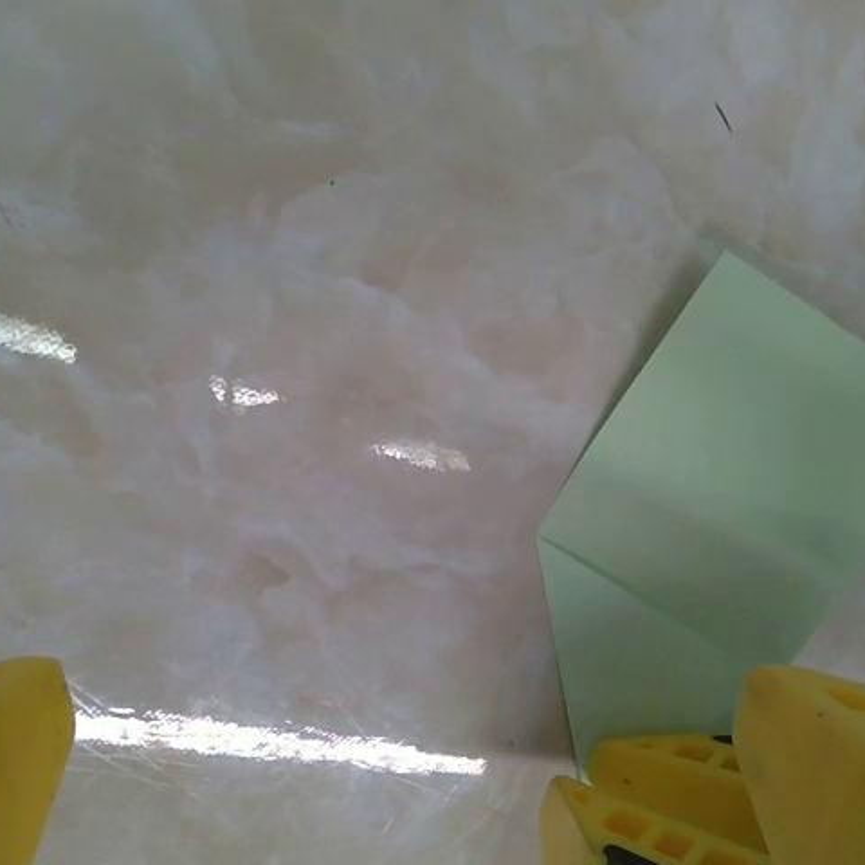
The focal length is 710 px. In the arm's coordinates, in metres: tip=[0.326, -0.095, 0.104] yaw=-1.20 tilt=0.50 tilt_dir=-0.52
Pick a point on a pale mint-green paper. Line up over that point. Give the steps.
Pale mint-green paper: at (745, 505)
Where the gripper would land: (261, 525)
Offset right in the picture ≈ 0.152 m
Offset up in the picture ≈ -0.007 m (measured parallel to the ground, though from here the point appears above the landing spot)
Picture right, in the arm's axes = (cos(yaw), sin(yaw)) = (cos(-1.20), sin(-1.20)) = (0.362, -0.932)
Picture up, in the arm's axes = (-sin(yaw), cos(yaw)) = (0.932, 0.362)
Move = offset right × picture right + offset up × picture up = 0.152 × (0.362, -0.932) + (-0.007) × (0.932, 0.362) = (0.048, -0.144) m
Target = tip + move = (0.326, -0.095) + (0.048, -0.144) = (0.374, -0.239) m
Distance to move = √(0.048² + (-0.144)²) = 0.152 m
Lined up before the move (within 0.02 m)? 0.152 ≥ 0.02, so no
